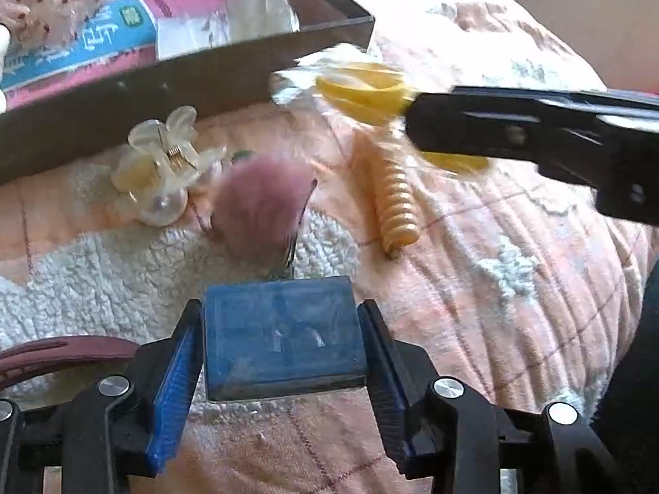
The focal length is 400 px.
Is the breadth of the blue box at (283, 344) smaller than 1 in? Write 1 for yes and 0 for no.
0
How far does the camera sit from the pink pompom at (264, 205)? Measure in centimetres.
It's about 14.0 cm away.
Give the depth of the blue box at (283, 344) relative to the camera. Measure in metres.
Around 0.096 m.
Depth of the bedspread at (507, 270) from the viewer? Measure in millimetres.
Its depth is about 167 mm.
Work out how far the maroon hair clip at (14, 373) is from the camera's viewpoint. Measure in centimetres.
Estimated at 9.9 cm.
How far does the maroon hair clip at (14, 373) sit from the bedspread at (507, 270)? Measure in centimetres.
~20.6 cm
